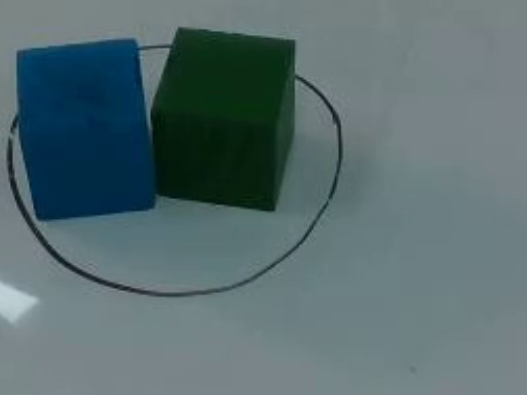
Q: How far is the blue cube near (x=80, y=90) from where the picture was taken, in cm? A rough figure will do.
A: 49
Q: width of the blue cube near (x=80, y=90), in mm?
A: 47
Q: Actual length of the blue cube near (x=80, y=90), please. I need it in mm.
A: 68
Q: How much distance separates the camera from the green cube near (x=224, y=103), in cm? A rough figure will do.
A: 48
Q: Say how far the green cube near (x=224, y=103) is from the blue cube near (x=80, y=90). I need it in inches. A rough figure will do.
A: 2
